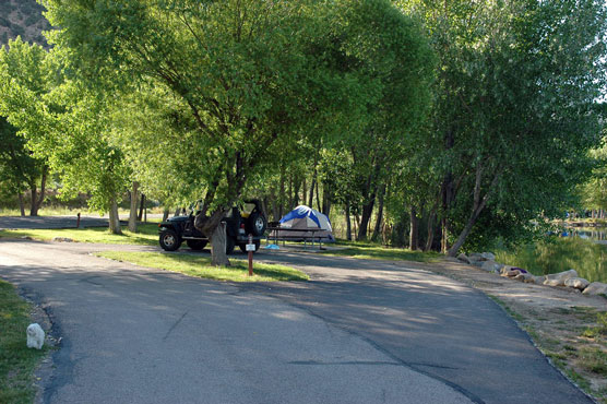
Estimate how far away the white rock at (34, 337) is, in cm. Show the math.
Edges: (35, 322), (36, 349)
Physical size ~ 33.6 cm
Apparent size = sqrt((36 - 35)**2 + (349 - 322)**2) = 27 px
Focal length ~ 540 px
Distance from the camera = focal length * physical size / apparent size = 540 * 33.6 / 27 = 672.0 cm
